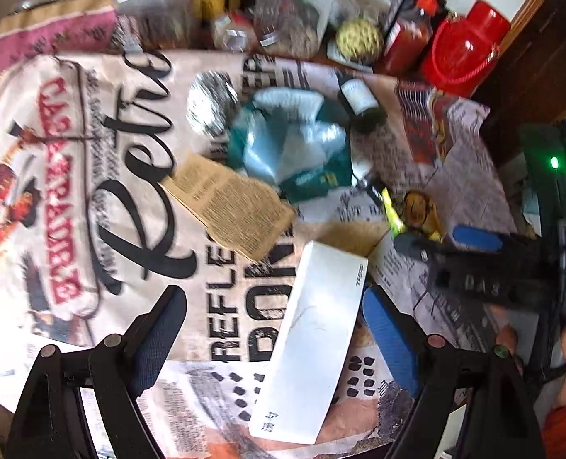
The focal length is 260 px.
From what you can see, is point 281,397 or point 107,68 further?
point 107,68

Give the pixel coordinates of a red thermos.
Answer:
[465, 46]

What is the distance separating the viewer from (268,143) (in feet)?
0.55

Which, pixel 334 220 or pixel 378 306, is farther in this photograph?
pixel 334 220

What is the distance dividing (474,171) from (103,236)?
45.5 centimetres

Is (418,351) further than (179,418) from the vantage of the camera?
No

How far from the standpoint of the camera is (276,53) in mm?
280

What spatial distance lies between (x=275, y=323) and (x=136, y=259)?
0.395 feet

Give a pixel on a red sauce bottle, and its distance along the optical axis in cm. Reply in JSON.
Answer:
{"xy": [406, 33], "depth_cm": 25.7}

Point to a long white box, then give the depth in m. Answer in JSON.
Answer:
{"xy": [312, 340], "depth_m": 0.168}

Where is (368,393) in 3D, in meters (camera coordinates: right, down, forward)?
(0.073, 0.140, 0.175)

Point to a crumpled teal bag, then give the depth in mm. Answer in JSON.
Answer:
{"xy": [290, 149], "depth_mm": 174}

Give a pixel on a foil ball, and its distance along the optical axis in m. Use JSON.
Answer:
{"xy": [210, 103], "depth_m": 0.183}

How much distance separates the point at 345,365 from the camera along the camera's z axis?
0.18m

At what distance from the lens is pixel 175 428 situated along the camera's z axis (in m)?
0.14

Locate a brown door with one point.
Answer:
[543,37]

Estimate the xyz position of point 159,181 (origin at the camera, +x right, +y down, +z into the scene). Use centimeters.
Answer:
(-10.8, -4.1, 20.1)

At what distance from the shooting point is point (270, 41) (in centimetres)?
26.8

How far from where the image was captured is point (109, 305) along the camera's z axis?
0.534 feet

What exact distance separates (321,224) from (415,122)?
216 mm

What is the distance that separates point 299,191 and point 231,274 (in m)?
0.08

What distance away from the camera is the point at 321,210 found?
0.22 m

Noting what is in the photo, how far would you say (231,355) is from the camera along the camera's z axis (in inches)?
6.72
